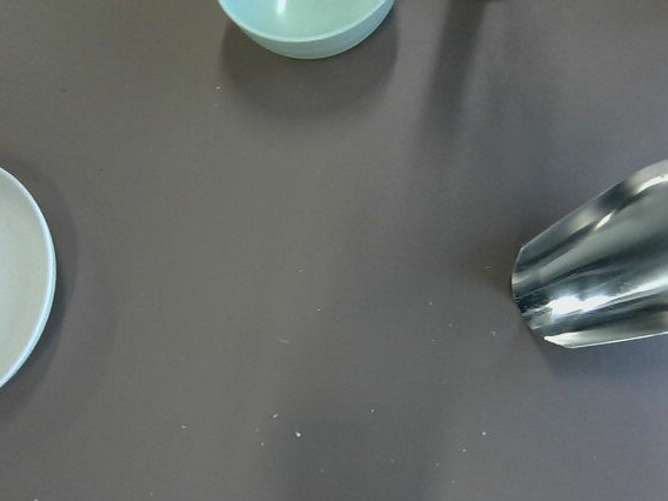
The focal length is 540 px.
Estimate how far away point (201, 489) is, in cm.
35.8
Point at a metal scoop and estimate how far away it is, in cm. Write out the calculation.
Pixel: (613, 273)
Endpoints: (605, 192), (630, 338)
Span in pixels = √((630 - 605)² + (338 - 192)²) = 148 px
Actual span ≈ 8.8 cm
Depth = focal length × actual span / span in pixels = 540 × 8.8 / 148 = 32.1 cm
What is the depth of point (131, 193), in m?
0.409
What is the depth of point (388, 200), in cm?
37.5
